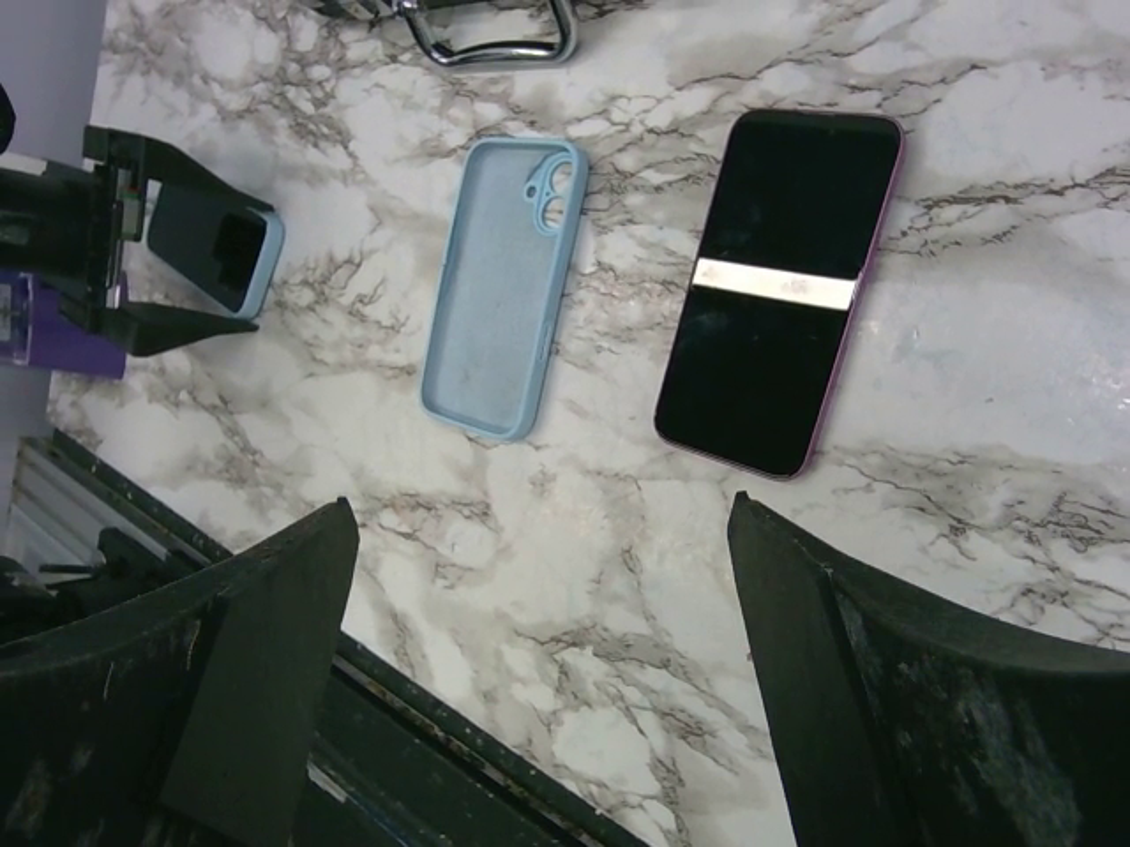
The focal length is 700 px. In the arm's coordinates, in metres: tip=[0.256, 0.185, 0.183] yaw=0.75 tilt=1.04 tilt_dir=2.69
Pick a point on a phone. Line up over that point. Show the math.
Phone: at (806, 177)
Spot straight below the gripper: (769, 493)
Error right in the picture ≈ 0.025 m
Error up in the picture ≈ 0.126 m
Picture right, in the arm's axes = (cos(yaw), sin(yaw)) = (cos(0.75), sin(0.75)) = (0.732, 0.682)
Picture up, in the arm's axes = (-sin(yaw), cos(yaw)) = (-0.682, 0.732)
Move = error right · picture right + error up · picture up = 0.025 · (0.732, 0.682) + 0.126 · (-0.682, 0.732) = (-0.068, 0.109) m
Target = tip + move = (0.256, 0.185) + (-0.068, 0.109) = (0.188, 0.294) m
Length of the move = √((-0.068)² + 0.109²) = 0.128 m
Already lined up (within 0.02 m)? 0.128 ≥ 0.02, so no
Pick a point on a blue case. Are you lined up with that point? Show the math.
Blue case: at (512, 239)
Spot straight below the gripper: (769, 493)
Error right in the picture ≈ -0.125 m
Error up in the picture ≈ 0.131 m
Picture right, in the arm's axes = (cos(yaw), sin(yaw)) = (cos(0.75), sin(0.75)) = (0.732, 0.682)
Picture up, in the arm's axes = (-sin(yaw), cos(yaw)) = (-0.682, 0.732)
Move = error right · picture right + error up · picture up = -0.125 · (0.732, 0.682) + 0.131 · (-0.682, 0.732) = (-0.181, 0.011) m
Target = tip + move = (0.256, 0.185) + (-0.181, 0.011) = (0.075, 0.196) m
Length of the move = √((-0.181)² + 0.011²) = 0.181 m
Lined up (within 0.02 m)? 0.181 ≥ 0.02, so no
